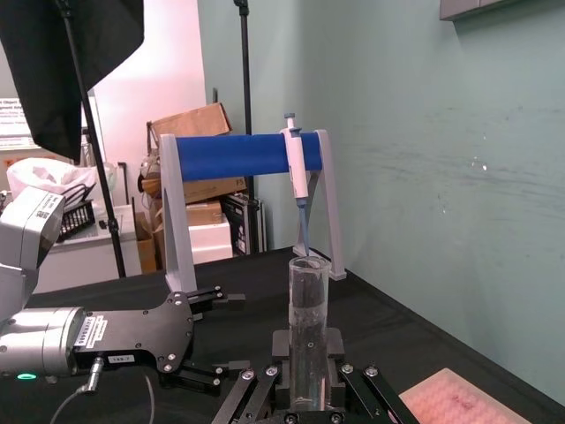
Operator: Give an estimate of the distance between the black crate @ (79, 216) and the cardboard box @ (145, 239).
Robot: approximately 885 mm
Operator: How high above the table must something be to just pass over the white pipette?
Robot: approximately 269 mm
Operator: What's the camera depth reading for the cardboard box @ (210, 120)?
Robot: approximately 1710 mm
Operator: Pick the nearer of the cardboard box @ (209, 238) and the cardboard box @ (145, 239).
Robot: the cardboard box @ (209, 238)
